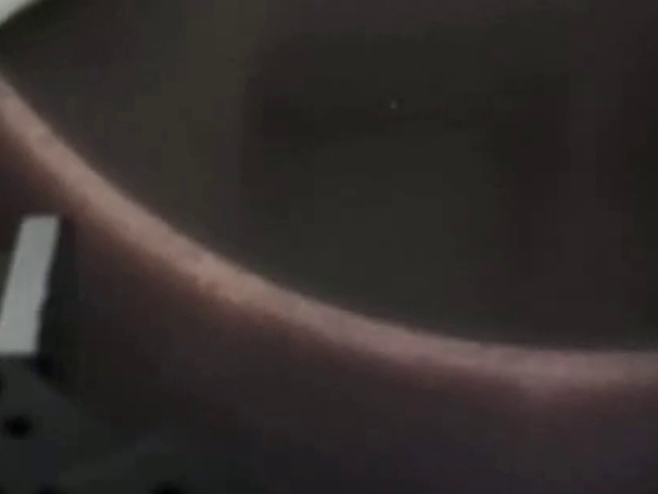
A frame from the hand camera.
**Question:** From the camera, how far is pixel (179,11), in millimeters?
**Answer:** 203 mm

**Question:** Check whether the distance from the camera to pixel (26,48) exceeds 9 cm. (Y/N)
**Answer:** Y

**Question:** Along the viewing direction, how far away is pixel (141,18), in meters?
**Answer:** 0.205 m

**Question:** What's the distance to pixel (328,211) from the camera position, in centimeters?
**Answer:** 21.2 cm

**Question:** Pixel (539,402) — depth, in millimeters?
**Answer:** 211 mm

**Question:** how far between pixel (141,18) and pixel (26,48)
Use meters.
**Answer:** 0.024 m

